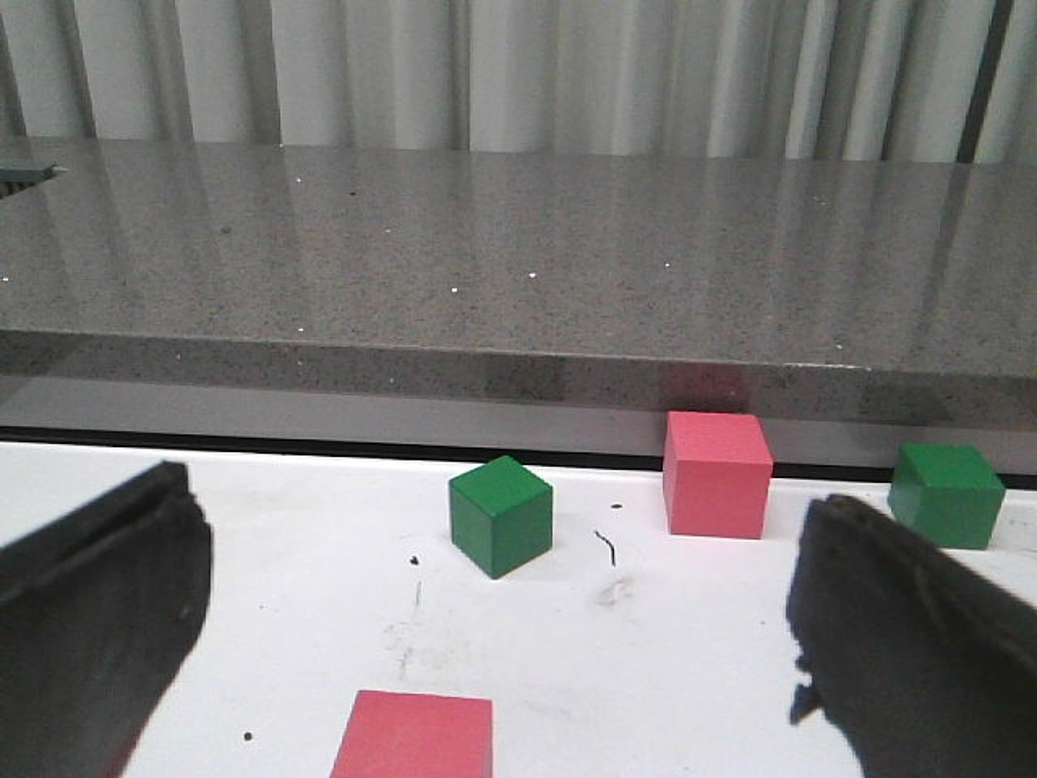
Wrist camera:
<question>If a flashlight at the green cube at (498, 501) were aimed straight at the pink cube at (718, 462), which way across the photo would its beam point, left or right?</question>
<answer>right</answer>
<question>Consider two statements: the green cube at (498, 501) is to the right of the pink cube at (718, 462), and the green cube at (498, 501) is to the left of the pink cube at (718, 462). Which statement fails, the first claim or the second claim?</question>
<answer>the first claim</answer>
